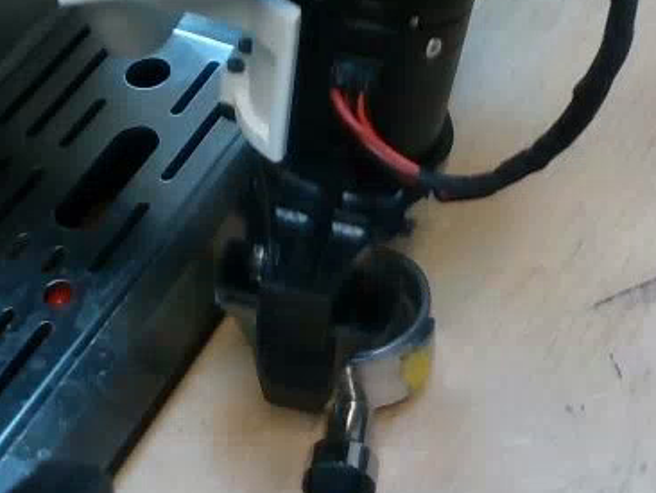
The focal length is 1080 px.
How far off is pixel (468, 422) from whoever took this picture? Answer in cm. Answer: 40.5 cm or so.
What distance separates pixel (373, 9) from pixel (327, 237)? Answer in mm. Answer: ~74 mm
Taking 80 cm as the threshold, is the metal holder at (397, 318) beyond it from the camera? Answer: no
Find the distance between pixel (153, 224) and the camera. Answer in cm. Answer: Pixel (153, 224) sits about 40.9 cm away.
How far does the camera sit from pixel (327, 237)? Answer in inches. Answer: Depth: 13.1 in.
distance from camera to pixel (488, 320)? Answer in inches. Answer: Depth: 17.1 in.
